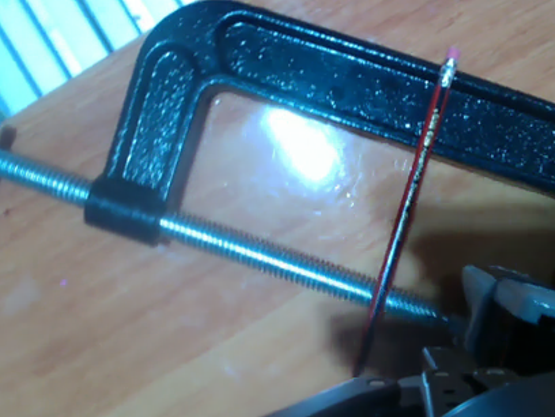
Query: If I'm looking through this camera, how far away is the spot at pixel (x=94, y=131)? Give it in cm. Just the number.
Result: 35.3
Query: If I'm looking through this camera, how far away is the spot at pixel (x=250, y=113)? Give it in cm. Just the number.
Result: 34.3
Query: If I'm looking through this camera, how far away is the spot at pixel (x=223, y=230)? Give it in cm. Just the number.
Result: 33.2
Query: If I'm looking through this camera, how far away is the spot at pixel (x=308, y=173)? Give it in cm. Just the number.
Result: 34.2
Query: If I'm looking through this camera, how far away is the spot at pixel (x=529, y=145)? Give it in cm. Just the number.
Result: 31.5
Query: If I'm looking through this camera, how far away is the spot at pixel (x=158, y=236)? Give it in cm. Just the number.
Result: 33.1
